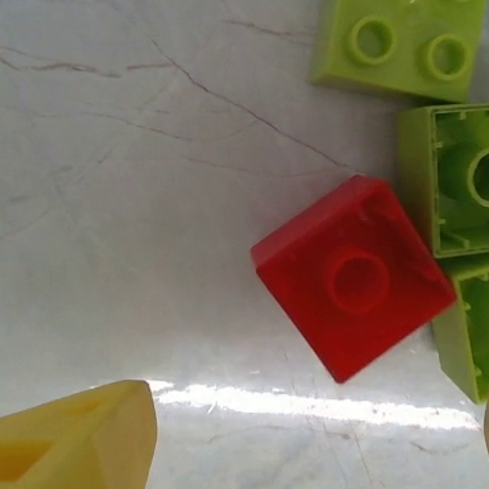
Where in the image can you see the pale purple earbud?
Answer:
I don't see a pale purple earbud.
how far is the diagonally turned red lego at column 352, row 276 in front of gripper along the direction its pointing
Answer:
The diagonally turned red lego at column 352, row 276: 2.4 cm.
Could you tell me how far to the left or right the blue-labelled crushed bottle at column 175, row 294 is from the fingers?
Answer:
I can't tell, because I don't see any blue-labelled crushed bottle.
